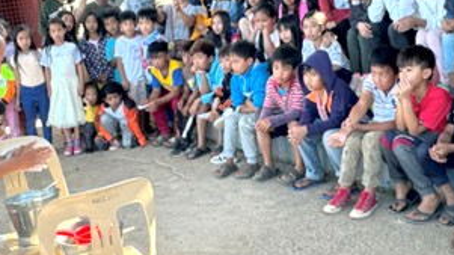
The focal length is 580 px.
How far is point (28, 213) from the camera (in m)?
3.04
